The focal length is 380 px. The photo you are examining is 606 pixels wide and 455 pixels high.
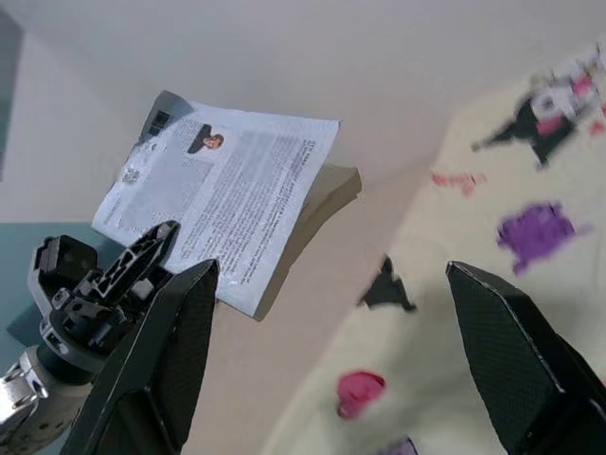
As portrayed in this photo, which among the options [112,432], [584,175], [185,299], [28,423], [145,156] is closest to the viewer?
[112,432]

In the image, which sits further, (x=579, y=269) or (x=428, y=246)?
(x=428, y=246)

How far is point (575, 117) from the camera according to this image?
57.1cm

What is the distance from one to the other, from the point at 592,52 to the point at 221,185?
68.3 centimetres

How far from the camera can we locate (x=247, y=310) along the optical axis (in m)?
0.225

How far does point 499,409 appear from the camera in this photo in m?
0.084

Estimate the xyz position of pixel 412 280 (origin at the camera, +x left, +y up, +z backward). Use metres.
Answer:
(-0.165, -0.086, -0.571)

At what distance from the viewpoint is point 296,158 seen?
0.875ft

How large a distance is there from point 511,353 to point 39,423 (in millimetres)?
302

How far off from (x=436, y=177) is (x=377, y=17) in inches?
14.89

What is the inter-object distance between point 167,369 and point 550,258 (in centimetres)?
47.2

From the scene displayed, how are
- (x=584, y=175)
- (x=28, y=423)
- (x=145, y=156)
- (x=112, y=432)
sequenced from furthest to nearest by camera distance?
(x=584, y=175), (x=145, y=156), (x=28, y=423), (x=112, y=432)

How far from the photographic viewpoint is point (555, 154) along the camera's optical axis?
0.548 metres

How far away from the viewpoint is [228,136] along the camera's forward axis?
1.005 ft

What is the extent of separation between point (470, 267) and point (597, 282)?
0.359m

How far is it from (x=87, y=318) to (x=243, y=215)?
0.124 meters

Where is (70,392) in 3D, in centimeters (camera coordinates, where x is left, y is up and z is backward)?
(15.5, -11.5, -25.9)

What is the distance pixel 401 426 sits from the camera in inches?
15.88

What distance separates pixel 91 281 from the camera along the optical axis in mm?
271

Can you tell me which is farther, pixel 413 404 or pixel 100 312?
pixel 413 404

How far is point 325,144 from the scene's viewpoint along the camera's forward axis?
26.2 centimetres

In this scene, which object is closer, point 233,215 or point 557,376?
point 557,376

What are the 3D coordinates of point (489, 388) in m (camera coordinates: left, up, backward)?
(-0.044, -0.039, -0.089)
